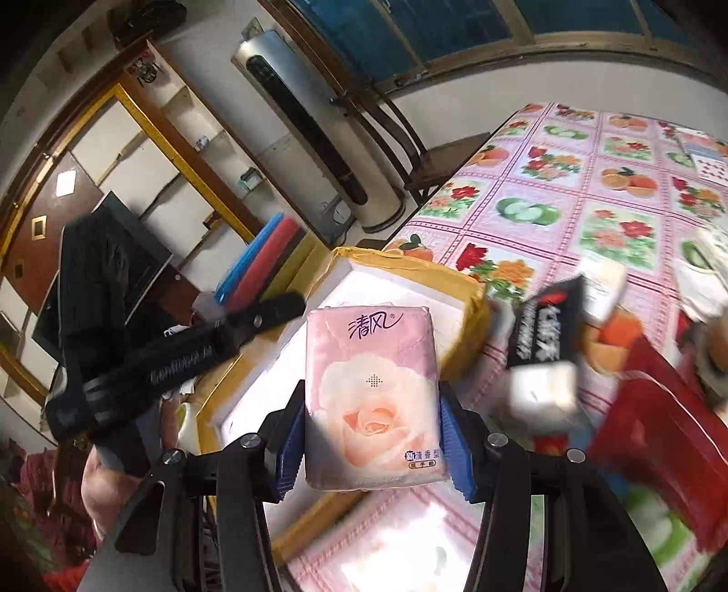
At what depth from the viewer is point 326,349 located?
111 mm

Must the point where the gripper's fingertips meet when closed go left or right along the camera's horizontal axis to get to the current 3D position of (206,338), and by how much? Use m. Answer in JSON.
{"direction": "left", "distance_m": 0.072}

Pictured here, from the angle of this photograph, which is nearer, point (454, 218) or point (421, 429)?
point (421, 429)

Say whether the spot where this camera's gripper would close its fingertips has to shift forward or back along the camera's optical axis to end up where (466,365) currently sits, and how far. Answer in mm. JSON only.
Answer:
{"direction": "forward", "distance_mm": 84}

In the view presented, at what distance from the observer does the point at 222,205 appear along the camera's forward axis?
5.279 feet

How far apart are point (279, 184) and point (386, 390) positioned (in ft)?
6.933

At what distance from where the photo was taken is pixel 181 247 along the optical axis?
160.5 cm

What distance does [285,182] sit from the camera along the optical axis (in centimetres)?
185.8

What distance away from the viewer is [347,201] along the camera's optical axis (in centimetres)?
196.2

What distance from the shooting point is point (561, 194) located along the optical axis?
276 millimetres

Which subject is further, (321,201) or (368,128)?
(321,201)

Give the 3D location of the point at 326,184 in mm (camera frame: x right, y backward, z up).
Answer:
(-361, -2037, 1022)

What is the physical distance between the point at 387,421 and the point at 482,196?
1.149ft

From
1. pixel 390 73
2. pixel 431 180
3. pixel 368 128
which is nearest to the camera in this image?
pixel 368 128

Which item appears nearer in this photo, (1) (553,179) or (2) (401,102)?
(1) (553,179)

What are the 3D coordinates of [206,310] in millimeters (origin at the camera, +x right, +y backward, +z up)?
(-100, -149, 2)

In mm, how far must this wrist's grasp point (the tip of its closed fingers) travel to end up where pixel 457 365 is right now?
97

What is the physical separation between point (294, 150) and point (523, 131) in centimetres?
186.8

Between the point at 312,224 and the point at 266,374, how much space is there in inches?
76.97

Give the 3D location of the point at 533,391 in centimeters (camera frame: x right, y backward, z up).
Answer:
(9.9, -14.6, -4.7)

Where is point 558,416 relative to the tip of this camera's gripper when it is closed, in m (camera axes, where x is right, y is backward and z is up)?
(0.111, -0.004, -0.025)

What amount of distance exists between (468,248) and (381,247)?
65.9 cm

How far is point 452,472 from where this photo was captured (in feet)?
0.257

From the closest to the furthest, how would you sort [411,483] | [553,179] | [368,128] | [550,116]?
[411,483] → [553,179] → [550,116] → [368,128]

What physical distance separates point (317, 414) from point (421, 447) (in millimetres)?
41

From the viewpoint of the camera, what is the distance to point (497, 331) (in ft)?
0.758

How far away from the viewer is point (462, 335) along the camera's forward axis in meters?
0.197
